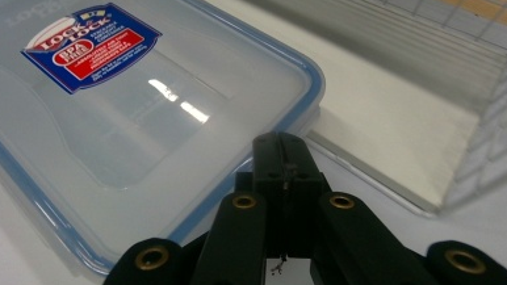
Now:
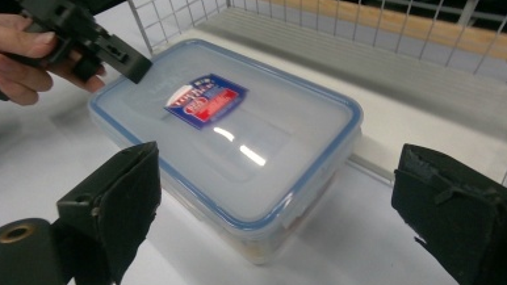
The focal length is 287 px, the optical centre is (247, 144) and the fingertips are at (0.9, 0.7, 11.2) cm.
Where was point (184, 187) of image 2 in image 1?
[26, 193]
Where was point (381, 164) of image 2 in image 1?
[341, 145]
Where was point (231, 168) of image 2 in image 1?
[111, 162]
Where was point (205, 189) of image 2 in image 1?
[60, 199]
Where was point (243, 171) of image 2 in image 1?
[130, 166]
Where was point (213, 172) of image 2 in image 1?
[78, 165]
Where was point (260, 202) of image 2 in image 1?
[148, 222]
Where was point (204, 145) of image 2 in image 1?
[73, 120]
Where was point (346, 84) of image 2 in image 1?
[296, 30]
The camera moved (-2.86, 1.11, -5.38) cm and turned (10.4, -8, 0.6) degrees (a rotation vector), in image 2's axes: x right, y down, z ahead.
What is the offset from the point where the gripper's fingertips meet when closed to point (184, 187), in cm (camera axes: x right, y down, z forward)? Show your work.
In image 1: (26, 193)
Lens distortion: small
Corrected for the turn = (26, 193) rotated by (-10.4, 8, -0.6) degrees = (76, 244)
Parallax in x = 76 - 184 = -108 px
Pixels from centre = 76 - 247 = -171 px
Depth = (focal length · move right - pixels from centre · move ahead) / parallax = (287 · (-2.86) - (-171) · (-5.38)) / (-108) = (-820.82 - 919.98) / (-108) = -1740.8 / (-108) = 16.1 cm
Right of the camera = (x - centre x) · depth / focal length = (184 - 247) · 16.1 / 287 = -3.5 cm
Down from the camera = (y - centre y) · depth / focal length = (187 - 144) · 16.1 / 287 = 2.4 cm
Offset = (right, down, depth) - fingertips = (-3.5, 2.4, 16.1) - (0.9, 0.7, 11.2) = (-4.4, 1.7, 4.9) cm
Between the fingers? no
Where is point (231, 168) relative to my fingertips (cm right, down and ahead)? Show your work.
In image 1: (111, 162)
Lens distortion: small
Corrected for the turn = (111, 162) rotated by (-10.4, 8, -0.6) degrees = (155, 214)
Parallax in x = 155 - 231 = -76 px
Pixels from centre = 155 - 247 = -92 px
Depth = (focal length · move right - pixels from centre · move ahead) / parallax = (287 · (-2.86) - (-92) · (-5.38)) / (-76) = (-820.82 - 494.96) / (-76) = -1315.78 / (-76) = 17.3 cm
Right of the camera = (x - centre x) · depth / focal length = (231 - 247) · 17.3 / 287 = -1.0 cm
Down from the camera = (y - centre y) · depth / focal length = (168 - 144) · 17.3 / 287 = 1.4 cm
Offset = (right, down, depth) - fingertips = (-1.0, 1.4, 17.3) - (0.9, 0.7, 11.2) = (-1.9, 0.7, 6.1) cm
Between the fingers? no
